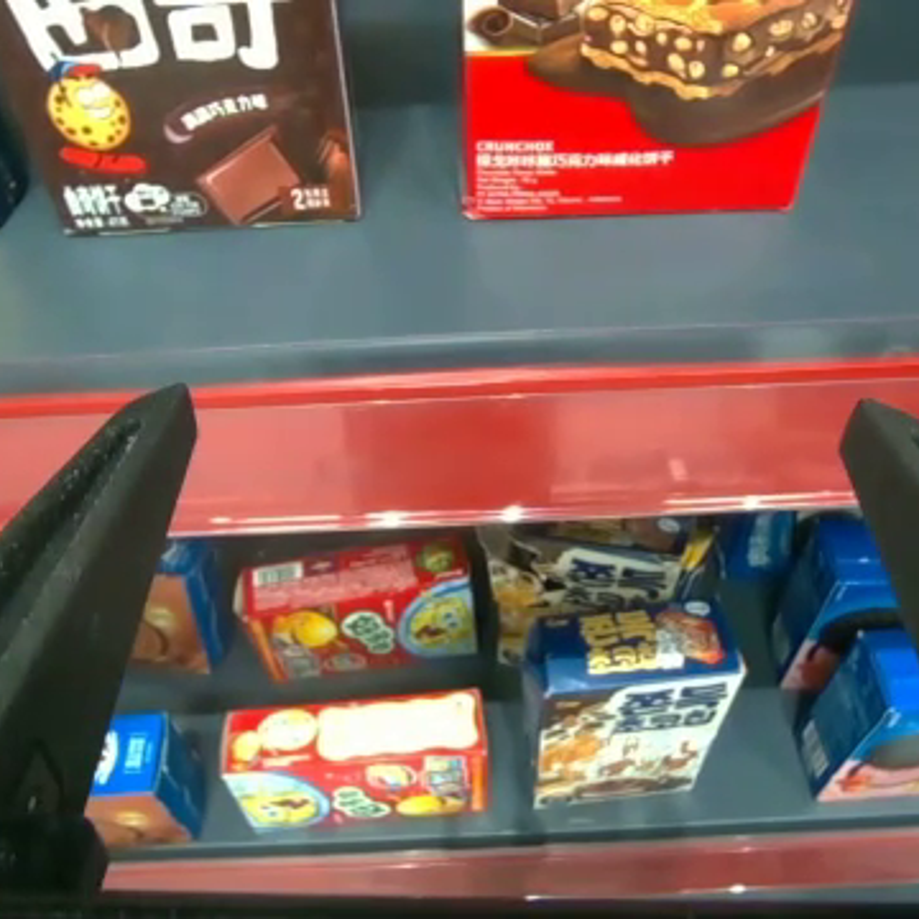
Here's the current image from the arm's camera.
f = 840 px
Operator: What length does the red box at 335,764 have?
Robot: ~15.5 cm
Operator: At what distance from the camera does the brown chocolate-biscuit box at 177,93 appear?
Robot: ~22.9 cm
